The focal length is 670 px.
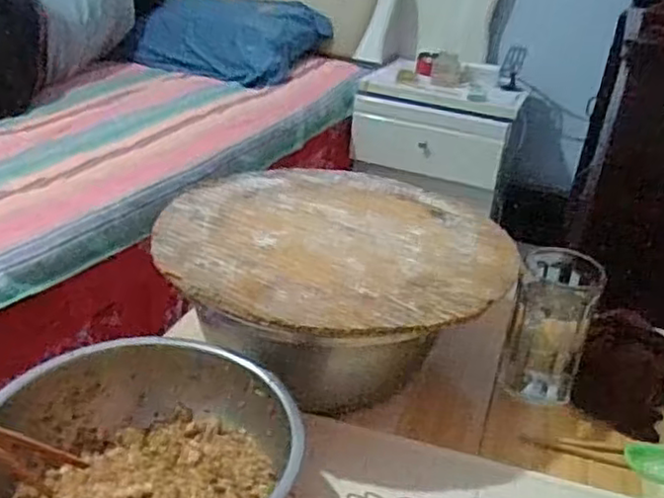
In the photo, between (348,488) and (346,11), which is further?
(346,11)

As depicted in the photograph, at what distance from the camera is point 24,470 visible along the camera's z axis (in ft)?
1.661

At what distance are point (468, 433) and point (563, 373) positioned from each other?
0.119m

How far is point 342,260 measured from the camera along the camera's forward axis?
629 mm

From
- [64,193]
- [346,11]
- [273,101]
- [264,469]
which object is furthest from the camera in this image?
[346,11]

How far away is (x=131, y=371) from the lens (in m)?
0.578

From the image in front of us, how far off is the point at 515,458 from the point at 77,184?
85.1 cm

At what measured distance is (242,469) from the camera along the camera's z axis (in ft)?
1.733

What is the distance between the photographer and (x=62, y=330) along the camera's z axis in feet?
3.044

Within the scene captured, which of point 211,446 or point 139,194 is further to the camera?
point 139,194

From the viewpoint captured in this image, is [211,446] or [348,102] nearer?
[211,446]

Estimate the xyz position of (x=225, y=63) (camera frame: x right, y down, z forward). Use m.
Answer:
(-0.293, -0.512, 1.851)

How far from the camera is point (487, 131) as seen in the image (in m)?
1.812

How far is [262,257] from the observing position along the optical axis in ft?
2.067

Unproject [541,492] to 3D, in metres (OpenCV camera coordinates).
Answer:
(0.176, 0.204, 0.562)

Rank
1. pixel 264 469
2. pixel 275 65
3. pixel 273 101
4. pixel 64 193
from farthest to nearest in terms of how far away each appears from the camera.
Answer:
pixel 275 65, pixel 273 101, pixel 64 193, pixel 264 469

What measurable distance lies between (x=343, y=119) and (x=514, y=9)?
65.3 centimetres

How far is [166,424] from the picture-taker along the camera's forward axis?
22.75 inches

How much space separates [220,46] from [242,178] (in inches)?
46.98

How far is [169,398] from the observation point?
23.21 inches

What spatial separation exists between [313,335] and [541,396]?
0.891 ft

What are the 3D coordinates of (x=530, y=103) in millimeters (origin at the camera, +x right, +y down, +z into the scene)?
(629, -462, 2127)

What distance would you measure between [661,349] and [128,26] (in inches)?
67.63
